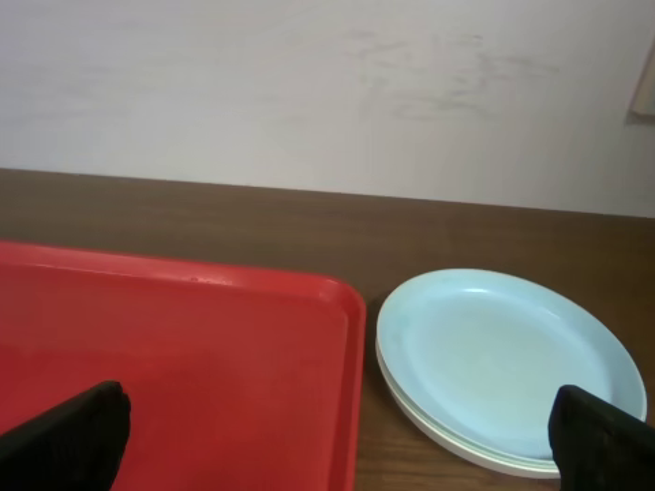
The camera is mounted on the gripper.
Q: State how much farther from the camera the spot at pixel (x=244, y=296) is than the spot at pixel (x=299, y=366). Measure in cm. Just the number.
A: 7.0
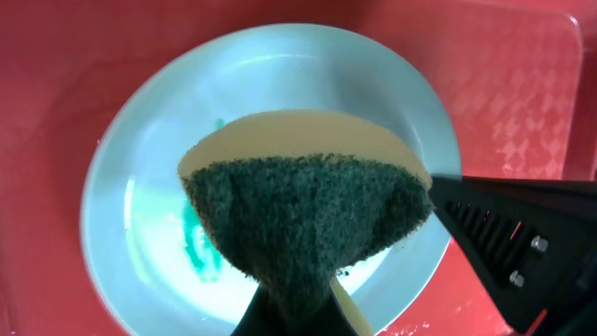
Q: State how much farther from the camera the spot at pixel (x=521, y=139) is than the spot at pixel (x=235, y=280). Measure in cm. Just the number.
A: 6.3
